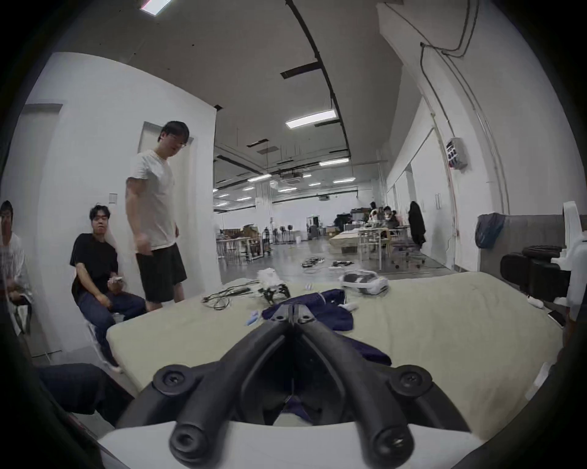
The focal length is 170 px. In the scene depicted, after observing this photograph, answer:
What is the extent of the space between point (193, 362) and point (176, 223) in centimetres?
184.5

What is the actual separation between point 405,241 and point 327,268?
1655 mm

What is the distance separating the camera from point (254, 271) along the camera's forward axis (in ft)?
12.777

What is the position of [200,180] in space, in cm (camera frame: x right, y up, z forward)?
(-130.9, 76.4, 214.7)

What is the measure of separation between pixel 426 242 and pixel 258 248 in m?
5.029

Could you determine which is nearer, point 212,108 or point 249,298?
point 249,298

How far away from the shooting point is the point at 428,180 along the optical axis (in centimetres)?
272.4

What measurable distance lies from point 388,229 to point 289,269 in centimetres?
248.7

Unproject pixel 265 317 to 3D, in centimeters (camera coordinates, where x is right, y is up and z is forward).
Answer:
(-12.5, -36.4, 71.2)

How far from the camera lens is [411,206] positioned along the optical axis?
2696 mm

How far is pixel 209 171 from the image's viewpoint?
7.585 ft

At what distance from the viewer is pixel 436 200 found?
251.3 cm

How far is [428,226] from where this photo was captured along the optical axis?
306.1 cm

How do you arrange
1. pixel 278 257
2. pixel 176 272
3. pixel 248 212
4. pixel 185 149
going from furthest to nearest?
1. pixel 248 212
2. pixel 278 257
3. pixel 185 149
4. pixel 176 272

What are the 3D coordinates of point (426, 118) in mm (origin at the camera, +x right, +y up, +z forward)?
(2375, 2107, 2035)

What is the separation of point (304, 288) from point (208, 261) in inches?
67.43

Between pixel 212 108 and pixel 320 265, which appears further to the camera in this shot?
pixel 320 265

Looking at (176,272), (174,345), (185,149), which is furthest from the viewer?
(185,149)

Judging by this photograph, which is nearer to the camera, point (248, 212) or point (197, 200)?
point (197, 200)

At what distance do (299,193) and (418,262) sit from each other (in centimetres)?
519.0

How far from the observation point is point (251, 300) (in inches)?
37.63

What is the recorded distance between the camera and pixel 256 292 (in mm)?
1070

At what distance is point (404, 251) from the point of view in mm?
3004
